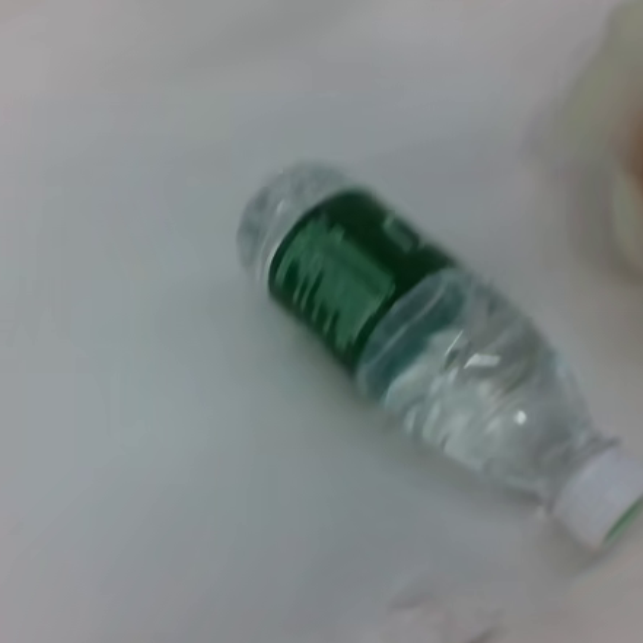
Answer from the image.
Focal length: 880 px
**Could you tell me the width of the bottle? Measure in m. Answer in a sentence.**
The width of the bottle is 0.055 metres.

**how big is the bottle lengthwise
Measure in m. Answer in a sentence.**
End to end, the bottle spans about 0.178 metres.

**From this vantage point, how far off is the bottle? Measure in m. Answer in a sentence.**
Looking through the camera, the bottle is about 0.296 metres away.

